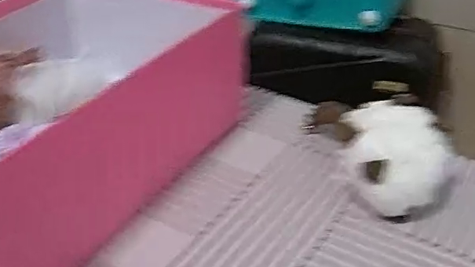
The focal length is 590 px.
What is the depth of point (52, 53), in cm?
57.1
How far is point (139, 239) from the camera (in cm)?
40.4
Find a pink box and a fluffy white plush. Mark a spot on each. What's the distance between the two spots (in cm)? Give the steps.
Pink box: at (43, 208), depth ≈ 32.8 cm
Fluffy white plush: at (400, 137), depth ≈ 39.0 cm
Offset in the image plane ≈ 23.0 cm
Depth offset = 39.0 - 32.8 = 6.2 cm
Total distance = √(offset in the image plane² + depth offset²) = √(23.0² + 6.2²) = 23.8 cm
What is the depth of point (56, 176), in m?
0.330
